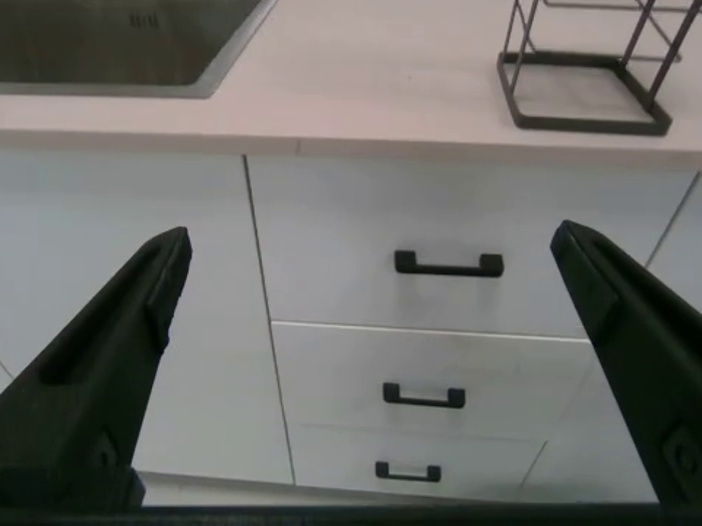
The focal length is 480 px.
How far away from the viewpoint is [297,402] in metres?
0.61

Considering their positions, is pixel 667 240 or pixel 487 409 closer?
pixel 667 240

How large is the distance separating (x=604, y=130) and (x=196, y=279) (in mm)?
382

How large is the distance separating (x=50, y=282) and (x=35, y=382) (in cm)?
49.4

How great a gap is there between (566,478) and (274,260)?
0.56m

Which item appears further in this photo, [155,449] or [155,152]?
[155,449]

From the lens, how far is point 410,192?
39.4 centimetres

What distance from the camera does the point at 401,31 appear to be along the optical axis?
55.1cm

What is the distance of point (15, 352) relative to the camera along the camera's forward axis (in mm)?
582

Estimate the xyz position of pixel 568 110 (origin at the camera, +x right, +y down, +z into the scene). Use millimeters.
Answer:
(172, -121, 384)

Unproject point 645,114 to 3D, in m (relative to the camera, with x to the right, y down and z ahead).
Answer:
(0.233, -0.117, 0.383)

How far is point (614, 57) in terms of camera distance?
458mm

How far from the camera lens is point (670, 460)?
0.09 m

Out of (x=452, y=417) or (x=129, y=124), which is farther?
(x=452, y=417)

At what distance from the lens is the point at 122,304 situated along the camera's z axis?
97mm

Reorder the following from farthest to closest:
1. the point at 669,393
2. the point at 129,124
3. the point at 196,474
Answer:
the point at 196,474, the point at 129,124, the point at 669,393

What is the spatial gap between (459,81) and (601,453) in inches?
21.16

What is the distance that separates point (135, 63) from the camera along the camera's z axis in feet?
2.34

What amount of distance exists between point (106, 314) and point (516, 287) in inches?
16.61

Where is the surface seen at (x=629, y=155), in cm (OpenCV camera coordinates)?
(20.4, -7.9, 35.4)

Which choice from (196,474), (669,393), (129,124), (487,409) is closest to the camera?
(669,393)

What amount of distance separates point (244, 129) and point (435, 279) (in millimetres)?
221

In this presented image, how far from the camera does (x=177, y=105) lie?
387 mm
